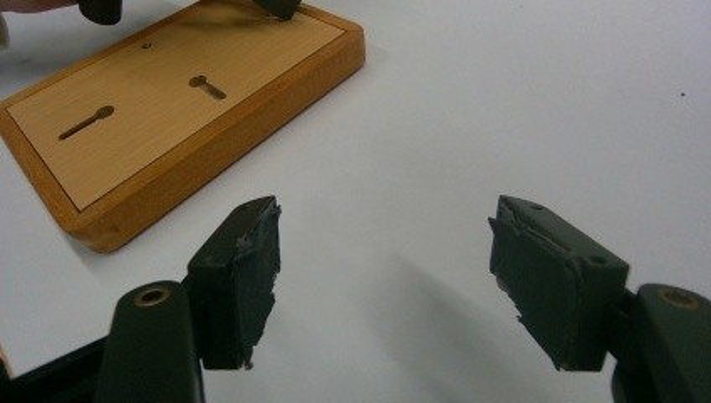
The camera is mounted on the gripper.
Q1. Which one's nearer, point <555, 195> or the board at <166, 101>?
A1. Comparing point <555, 195> with the board at <166, 101>, the nearer to the camera is point <555, 195>.

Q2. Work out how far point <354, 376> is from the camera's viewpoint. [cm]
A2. The distance between the lens and point <354, 376> is 12.1 centimeters.

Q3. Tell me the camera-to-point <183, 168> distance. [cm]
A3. In this image, the depth of point <183, 168> is roughly 16.1 centimeters.

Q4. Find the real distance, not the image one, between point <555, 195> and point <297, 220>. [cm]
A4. Going straight from point <555, 195> to point <297, 220> covers 11.1 centimeters.

